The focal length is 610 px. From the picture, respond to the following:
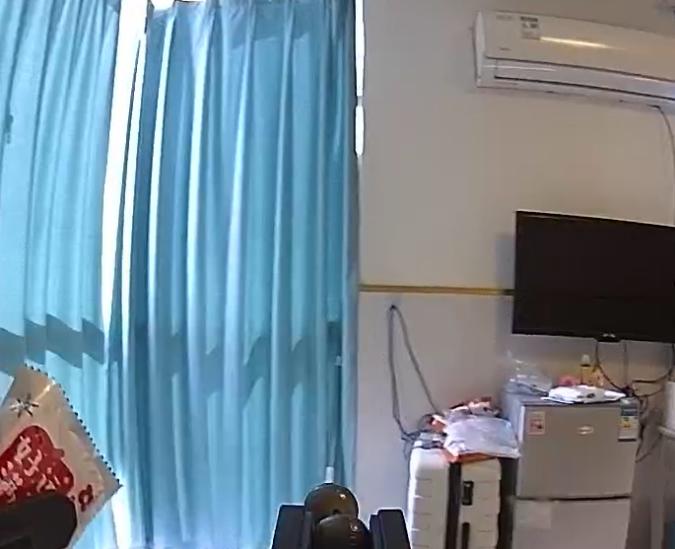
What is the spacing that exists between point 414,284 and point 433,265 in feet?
0.31

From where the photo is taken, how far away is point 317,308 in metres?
2.24

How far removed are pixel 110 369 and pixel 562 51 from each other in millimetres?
2049

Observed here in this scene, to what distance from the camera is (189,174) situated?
2342 millimetres

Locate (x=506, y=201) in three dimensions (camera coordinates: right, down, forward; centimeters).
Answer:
(60.6, -27.3, 213.7)

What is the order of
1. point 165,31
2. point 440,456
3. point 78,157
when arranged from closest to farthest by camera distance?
point 440,456 → point 78,157 → point 165,31

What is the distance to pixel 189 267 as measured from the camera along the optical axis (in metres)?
2.31

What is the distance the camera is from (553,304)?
6.630 feet

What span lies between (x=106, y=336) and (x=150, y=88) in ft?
3.33

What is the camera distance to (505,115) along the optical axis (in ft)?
7.12

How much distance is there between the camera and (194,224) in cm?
232.1

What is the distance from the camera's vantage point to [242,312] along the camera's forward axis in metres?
2.27

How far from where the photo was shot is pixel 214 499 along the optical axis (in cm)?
222.3

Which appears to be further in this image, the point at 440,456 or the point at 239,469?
the point at 239,469

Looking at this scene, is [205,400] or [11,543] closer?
[11,543]

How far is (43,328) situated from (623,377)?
2.00 metres

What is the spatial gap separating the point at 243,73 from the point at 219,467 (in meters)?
1.56

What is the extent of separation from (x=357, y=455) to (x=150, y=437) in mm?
817

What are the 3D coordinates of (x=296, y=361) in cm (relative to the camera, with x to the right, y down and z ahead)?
(-15.2, 31.8, 223.0)

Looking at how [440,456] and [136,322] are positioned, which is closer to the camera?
[440,456]

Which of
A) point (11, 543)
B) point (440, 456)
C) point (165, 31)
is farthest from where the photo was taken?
point (165, 31)

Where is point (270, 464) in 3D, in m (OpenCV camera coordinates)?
(-0.254, 0.710, 2.207)

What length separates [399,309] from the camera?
7.054 feet
